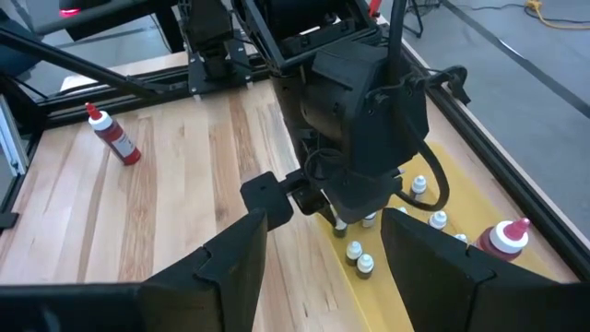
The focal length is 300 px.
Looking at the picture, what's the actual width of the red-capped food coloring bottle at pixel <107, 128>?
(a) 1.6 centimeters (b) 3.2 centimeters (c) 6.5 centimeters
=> b
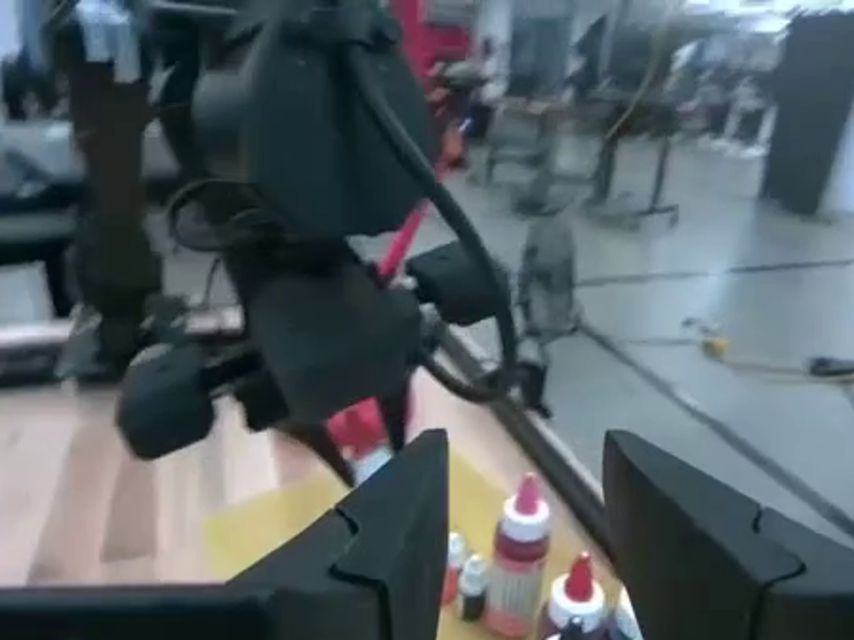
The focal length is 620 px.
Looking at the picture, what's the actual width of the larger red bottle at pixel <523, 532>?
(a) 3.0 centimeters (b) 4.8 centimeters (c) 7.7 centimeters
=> a
